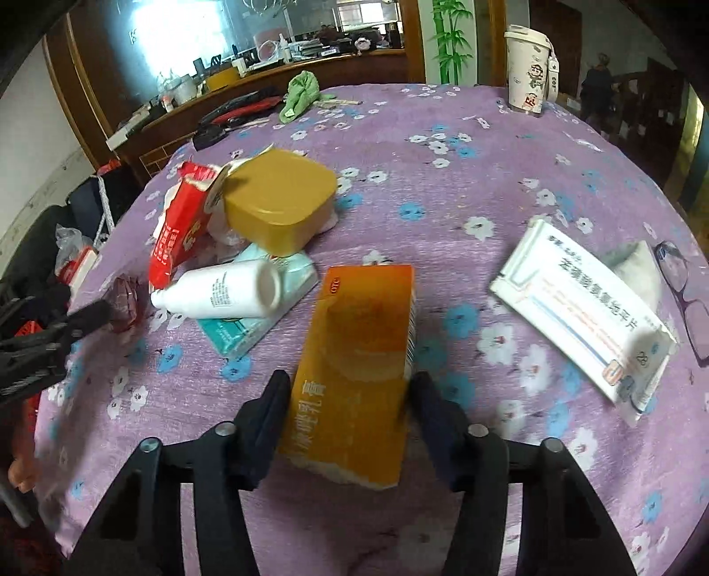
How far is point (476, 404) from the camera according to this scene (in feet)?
0.38

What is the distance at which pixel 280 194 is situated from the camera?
0.479ft

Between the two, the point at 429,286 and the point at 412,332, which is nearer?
the point at 412,332

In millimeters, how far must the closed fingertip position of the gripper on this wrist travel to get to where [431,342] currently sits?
46

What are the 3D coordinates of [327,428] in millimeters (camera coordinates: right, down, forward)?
(-8, 46, 94)

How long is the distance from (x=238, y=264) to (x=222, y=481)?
10.1 cm

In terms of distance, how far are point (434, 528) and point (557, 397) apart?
0.09 m

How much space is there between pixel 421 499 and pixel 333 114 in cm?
48.7

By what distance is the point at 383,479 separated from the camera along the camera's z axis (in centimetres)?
8.3

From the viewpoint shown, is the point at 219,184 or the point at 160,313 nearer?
the point at 219,184

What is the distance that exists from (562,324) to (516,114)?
1.446ft

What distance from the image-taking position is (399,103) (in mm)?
373

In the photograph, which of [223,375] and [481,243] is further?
[481,243]

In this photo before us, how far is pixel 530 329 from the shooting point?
5.06 inches

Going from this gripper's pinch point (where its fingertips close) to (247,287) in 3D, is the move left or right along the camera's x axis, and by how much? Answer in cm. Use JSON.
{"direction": "left", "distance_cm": 4.9}

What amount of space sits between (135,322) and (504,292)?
0.28m

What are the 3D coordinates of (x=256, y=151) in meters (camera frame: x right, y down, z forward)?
(-0.130, -0.216, 0.321)

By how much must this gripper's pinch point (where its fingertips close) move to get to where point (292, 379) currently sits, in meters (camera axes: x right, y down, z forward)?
(-0.031, 0.002, 0.008)

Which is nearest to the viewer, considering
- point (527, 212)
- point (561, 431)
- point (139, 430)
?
point (561, 431)

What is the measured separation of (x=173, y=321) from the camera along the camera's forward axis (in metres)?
0.17

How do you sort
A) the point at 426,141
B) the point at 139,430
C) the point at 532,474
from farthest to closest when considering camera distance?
the point at 426,141
the point at 139,430
the point at 532,474

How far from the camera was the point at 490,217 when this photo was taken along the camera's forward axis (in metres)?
0.18

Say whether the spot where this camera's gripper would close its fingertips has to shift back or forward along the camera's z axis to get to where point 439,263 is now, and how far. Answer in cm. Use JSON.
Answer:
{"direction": "forward", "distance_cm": 3.4}

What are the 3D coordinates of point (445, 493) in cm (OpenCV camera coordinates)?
(4.3, 8.4, 9.4)

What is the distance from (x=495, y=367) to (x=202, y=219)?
0.613 feet

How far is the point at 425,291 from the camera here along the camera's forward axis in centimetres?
15.4

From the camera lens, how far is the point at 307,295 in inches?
6.51
